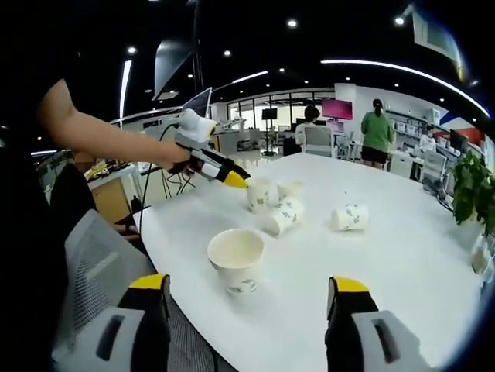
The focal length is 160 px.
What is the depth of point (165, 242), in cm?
34.6
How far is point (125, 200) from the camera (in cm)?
150.7
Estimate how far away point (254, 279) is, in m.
0.193
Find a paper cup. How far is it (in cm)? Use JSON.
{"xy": [236, 249], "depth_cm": 21.7}
